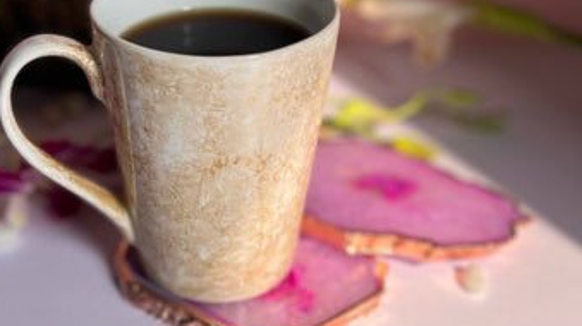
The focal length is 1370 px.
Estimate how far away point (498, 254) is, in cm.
56.6
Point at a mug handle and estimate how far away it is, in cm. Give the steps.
Position in the image: (33, 150)
Edges: (23, 42), (129, 241)
Span in pixels = √((129 - 23)² + (241 - 42)²) = 225 px
Actual span ≈ 8.1 cm
Distance from the camera = focal length × actual span / span in pixels = 1370 × 8.1 / 225 = 49.3 cm
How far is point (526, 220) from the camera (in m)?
0.573
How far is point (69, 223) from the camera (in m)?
0.581
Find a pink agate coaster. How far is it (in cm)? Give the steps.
Position in the image: (270, 313)
Edges: (136, 306), (380, 292)
Span in pixels = √((380 - 136)² + (306 - 292)²) = 244 px
Actual span ≈ 9.3 cm
Distance from the camera = focal length × actual span / span in pixels = 1370 × 9.3 / 244 = 52.2 cm
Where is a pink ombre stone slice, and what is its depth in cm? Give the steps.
Position in the image: (402, 198)
Edges: (313, 174), (514, 225)
Span in pixels = √((514 - 313)² + (225 - 174)²) = 207 px
Actual span ≈ 8.7 cm
Distance from the camera = focal length × actual span / span in pixels = 1370 × 8.7 / 207 = 57.6 cm
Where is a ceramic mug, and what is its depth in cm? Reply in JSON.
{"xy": [200, 124], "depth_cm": 46.7}
